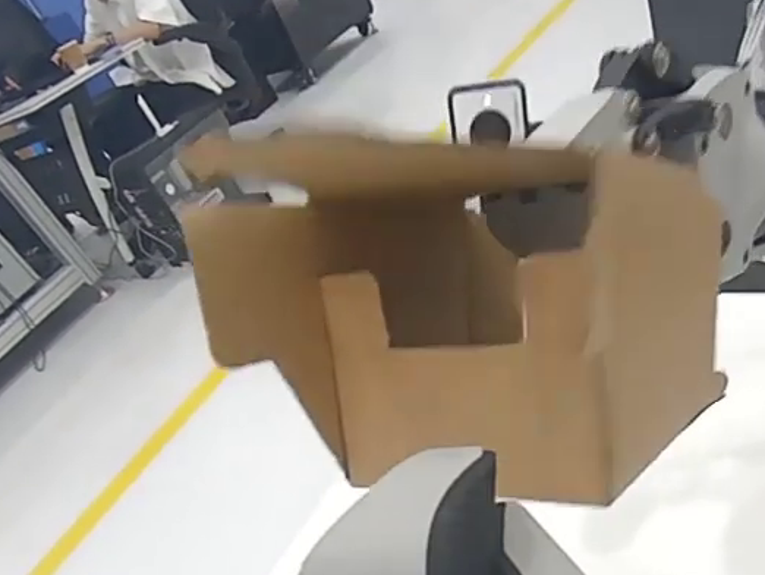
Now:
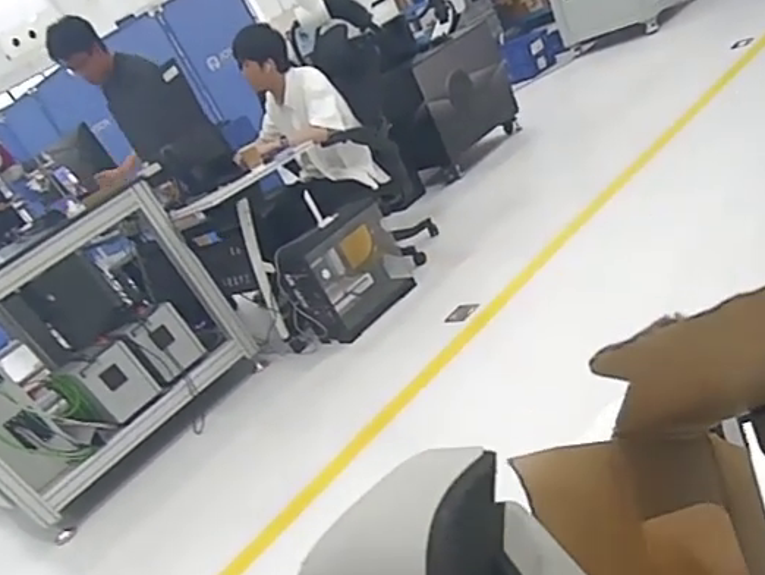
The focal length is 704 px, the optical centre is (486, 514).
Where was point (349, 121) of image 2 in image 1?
[183, 15]
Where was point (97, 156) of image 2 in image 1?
out of view
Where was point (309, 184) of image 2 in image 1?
[143, 87]
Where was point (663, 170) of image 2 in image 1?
[525, 78]
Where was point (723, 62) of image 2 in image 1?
out of view
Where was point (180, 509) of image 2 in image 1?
[28, 454]
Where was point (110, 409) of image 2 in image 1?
out of view
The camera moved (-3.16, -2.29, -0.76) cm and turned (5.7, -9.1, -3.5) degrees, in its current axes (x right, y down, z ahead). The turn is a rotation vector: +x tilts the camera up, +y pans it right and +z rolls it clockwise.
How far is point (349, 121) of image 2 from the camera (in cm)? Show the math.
Same point in image 1: (183, 15)
Lens distortion: too large to triangulate
Estimated depth ≈ 321.9 cm
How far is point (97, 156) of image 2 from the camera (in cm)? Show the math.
Same point in image 1: out of view, so can't triangulate
Estimated depth ≈ 310.8 cm
